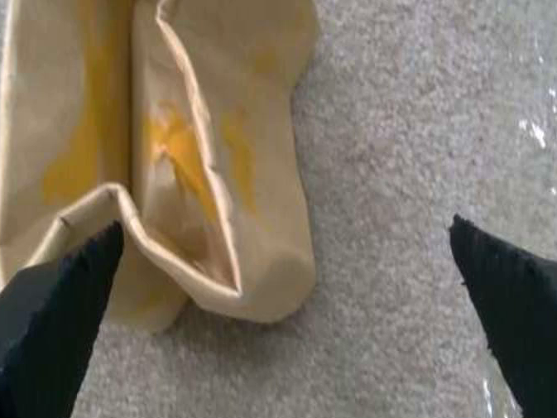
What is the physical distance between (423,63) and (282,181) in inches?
3.52

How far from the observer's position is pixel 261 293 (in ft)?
0.43

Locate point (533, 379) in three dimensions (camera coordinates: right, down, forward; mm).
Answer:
(57, 29, 92)

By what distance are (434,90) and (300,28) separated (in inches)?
2.70

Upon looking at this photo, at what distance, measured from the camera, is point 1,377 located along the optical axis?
65mm

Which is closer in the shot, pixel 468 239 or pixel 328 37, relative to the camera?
pixel 468 239

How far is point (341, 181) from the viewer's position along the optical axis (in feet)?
0.60

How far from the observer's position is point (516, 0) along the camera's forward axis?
21.7 centimetres

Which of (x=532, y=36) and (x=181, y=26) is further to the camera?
(x=532, y=36)

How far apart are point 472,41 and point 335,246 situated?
0.11m

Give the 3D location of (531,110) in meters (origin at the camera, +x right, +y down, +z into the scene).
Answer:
(0.120, -0.035, 0.200)

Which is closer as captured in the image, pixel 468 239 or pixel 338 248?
pixel 468 239

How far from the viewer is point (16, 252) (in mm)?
111

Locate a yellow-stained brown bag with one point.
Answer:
[165,131]

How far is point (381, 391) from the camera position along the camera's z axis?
162mm

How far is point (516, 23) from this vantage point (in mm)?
213

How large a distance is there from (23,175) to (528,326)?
0.450 ft

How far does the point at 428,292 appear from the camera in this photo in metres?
0.17
